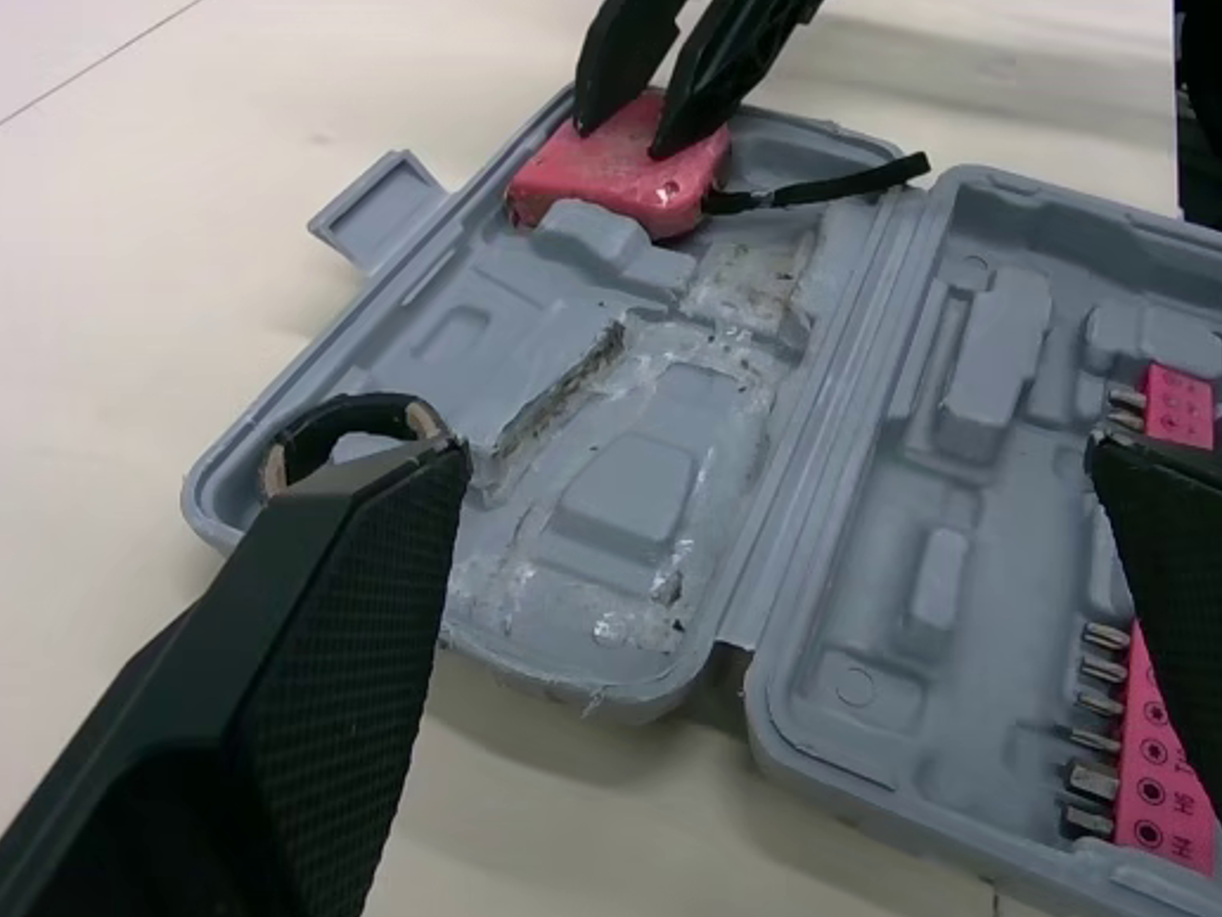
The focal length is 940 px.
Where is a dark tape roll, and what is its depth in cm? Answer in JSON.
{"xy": [299, 449], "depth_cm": 21.3}
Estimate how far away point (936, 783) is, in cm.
17.5
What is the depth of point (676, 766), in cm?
18.4
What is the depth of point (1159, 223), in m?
0.275
